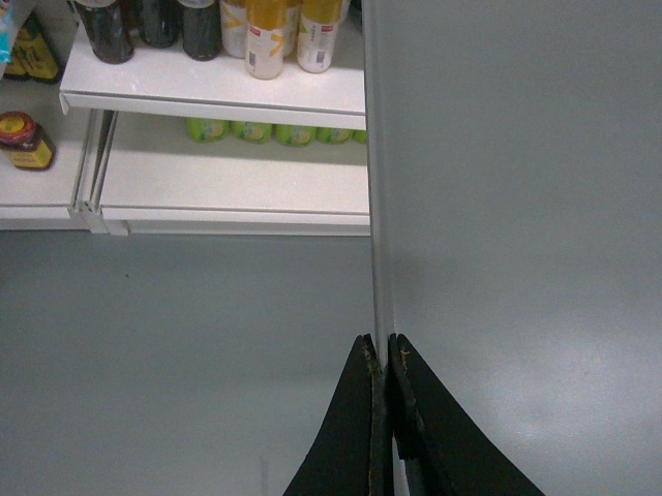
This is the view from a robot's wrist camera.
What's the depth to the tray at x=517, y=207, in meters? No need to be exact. 0.13m.
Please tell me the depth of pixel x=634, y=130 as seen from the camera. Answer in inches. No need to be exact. 6in.
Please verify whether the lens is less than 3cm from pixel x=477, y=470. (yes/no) No.
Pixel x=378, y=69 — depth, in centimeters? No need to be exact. 12cm.
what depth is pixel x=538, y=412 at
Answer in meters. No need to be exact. 0.11m.
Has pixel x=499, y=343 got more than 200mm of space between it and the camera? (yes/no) No.
